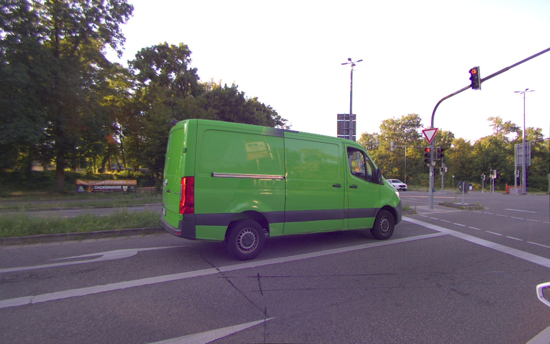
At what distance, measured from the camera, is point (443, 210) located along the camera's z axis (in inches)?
501

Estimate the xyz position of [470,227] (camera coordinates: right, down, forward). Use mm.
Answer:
(5681, 1506, 8272)

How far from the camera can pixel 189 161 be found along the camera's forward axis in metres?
4.44

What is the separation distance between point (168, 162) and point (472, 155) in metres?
80.9

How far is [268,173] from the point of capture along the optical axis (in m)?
5.18

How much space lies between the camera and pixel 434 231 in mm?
7659

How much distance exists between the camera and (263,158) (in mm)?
5147

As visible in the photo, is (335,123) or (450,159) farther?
(450,159)

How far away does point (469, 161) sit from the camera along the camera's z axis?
2439 inches

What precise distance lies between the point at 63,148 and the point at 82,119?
2257 millimetres

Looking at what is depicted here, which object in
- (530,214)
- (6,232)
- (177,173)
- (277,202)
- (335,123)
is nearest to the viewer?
(177,173)

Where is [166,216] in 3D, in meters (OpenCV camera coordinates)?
(-1.91, 0.69, 4.88)

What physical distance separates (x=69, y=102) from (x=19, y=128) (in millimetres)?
5887

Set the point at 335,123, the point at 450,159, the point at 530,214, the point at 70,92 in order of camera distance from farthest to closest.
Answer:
1. the point at 450,159
2. the point at 335,123
3. the point at 70,92
4. the point at 530,214

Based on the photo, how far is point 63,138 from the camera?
734 inches

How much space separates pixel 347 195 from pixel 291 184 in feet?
5.06

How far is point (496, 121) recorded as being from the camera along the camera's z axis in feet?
262

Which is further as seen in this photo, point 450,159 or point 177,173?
point 450,159

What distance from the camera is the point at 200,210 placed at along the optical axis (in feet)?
14.8

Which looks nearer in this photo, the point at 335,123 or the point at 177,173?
the point at 177,173

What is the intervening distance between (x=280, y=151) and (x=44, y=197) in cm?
1875

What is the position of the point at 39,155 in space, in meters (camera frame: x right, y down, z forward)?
(-16.08, -1.22, 19.10)

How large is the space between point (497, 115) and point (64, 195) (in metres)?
98.9
